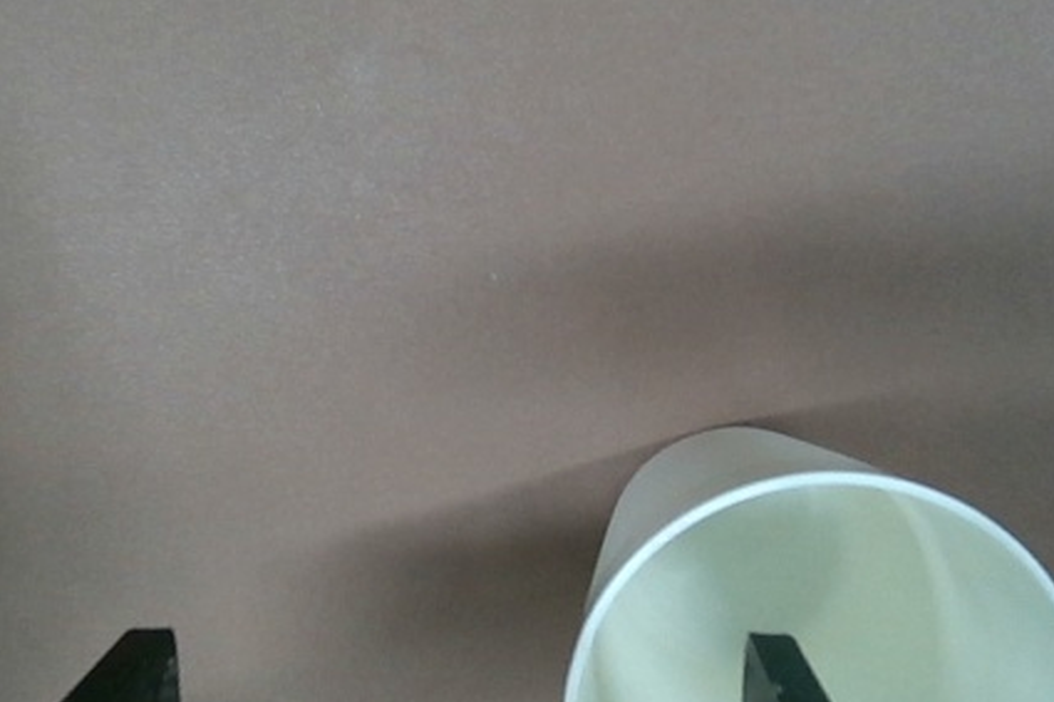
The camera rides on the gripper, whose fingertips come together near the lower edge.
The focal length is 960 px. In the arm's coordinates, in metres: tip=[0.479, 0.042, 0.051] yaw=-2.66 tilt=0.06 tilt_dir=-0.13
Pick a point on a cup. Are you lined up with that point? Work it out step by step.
Cup: pixel (946, 648)
Going straight down, the gripper lands at: (490, 573)
Offset right in the picture: about 0.092 m
Offset up in the picture: about -0.003 m
Picture right, in the arm's axes = (cos(yaw), sin(yaw)) = (cos(-2.66), sin(-2.66)) = (-0.886, -0.463)
Picture up, in the arm's axes = (-sin(yaw), cos(yaw)) = (0.463, -0.886)
Move = offset right * picture right + offset up * picture up = 0.092 * (-0.886, -0.463) + (-0.003) * (0.463, -0.886) = (-0.083, -0.040) m
Goal = tip + move = (0.479, 0.042) + (-0.083, -0.040) = (0.396, 0.002) m
Length of the move = sqrt((-0.083)^2 + (-0.040)^2) = 0.092 m
Lined up (within 0.02 m)? 0.092 >= 0.02, so no
